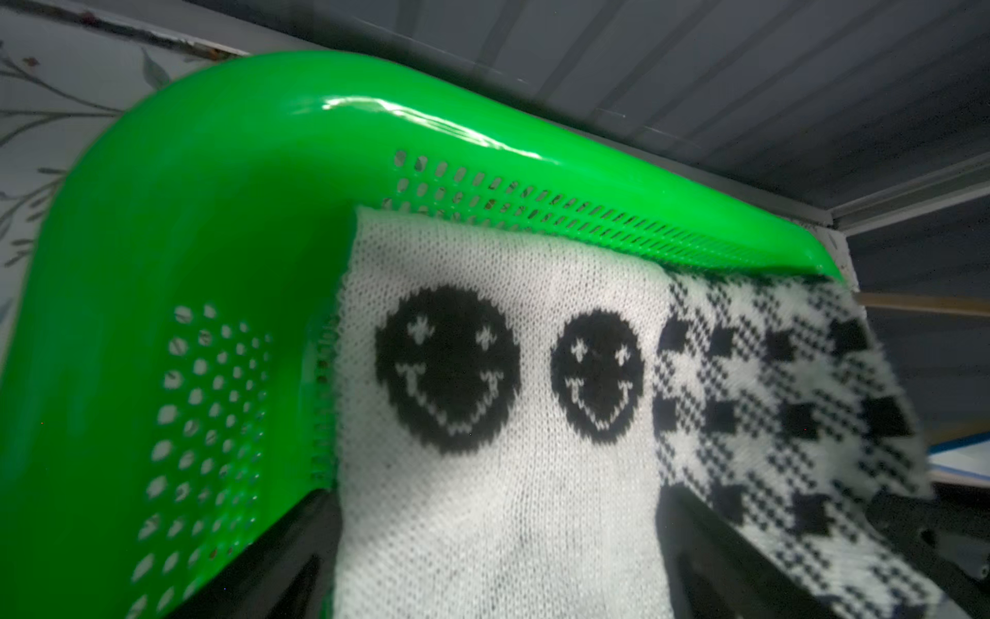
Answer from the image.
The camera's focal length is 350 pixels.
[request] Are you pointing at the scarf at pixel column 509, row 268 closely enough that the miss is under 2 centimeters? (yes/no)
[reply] No.
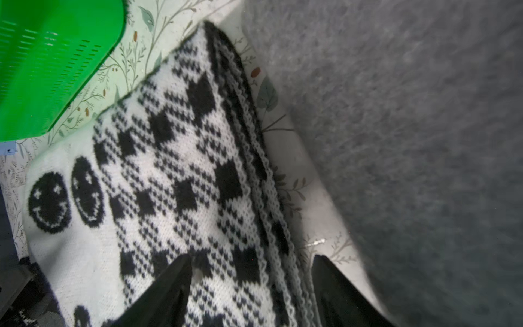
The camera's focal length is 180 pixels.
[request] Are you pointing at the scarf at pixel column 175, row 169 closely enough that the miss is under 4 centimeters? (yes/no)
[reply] No.
